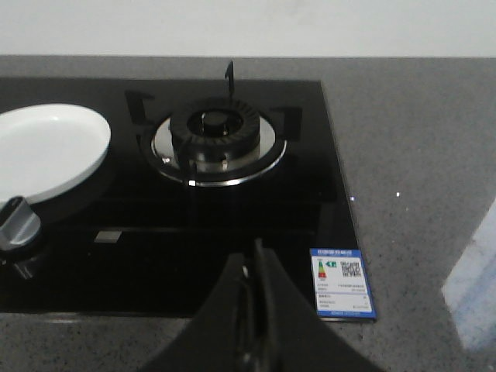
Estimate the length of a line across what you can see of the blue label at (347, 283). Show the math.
Actual size ~ 4.7 cm
Edge pixels: (314, 287), (368, 281)
Apparent size = sqrt((368 - 314)**2 + (287 - 281)**2) = 54 px
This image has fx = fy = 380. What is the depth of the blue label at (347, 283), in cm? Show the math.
Depth = focal length * actual size / apparent size = 380 * 4.7 / 54 = 33.1 cm
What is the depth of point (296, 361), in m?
0.062
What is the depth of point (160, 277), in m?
0.334
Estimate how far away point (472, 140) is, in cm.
49.0
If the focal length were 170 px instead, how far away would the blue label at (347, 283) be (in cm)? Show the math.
Depth = focal length * actual size / apparent size = 170 * 4.7 / 54 = 14.8 cm
